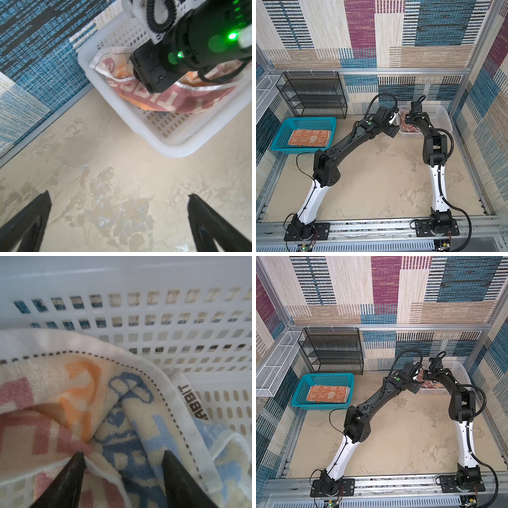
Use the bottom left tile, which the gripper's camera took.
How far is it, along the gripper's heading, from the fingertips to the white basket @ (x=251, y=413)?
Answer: Approx. 5.1 centimeters.
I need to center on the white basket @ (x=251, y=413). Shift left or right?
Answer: Right, judging by the image.
